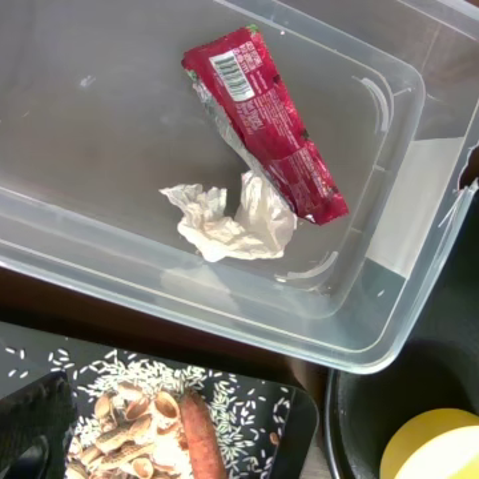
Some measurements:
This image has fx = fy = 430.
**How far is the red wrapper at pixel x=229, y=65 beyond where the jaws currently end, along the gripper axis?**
8.7 inches

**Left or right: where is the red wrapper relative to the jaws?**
Left

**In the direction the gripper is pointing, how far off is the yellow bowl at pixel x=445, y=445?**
5.4 inches

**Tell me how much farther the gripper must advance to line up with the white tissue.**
6.9 inches

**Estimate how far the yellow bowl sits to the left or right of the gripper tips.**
Right: 4.4 inches

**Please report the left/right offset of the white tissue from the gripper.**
Left: 1.0 inches

